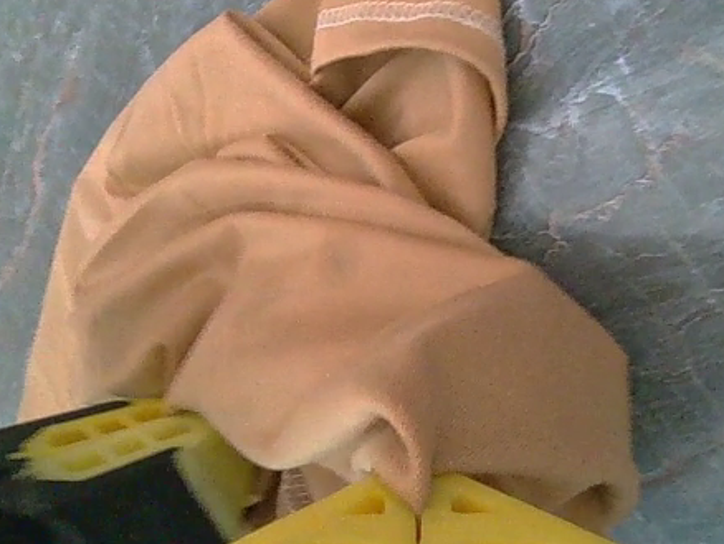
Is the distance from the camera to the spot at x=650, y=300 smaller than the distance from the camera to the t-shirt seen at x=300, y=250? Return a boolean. true
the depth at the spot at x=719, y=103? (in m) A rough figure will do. 0.14 m
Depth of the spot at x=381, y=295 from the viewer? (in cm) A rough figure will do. 17 cm
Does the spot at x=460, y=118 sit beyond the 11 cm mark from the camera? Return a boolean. true
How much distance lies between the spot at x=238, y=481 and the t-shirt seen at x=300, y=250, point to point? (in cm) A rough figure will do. 7 cm
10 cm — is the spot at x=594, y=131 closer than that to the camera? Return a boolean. false
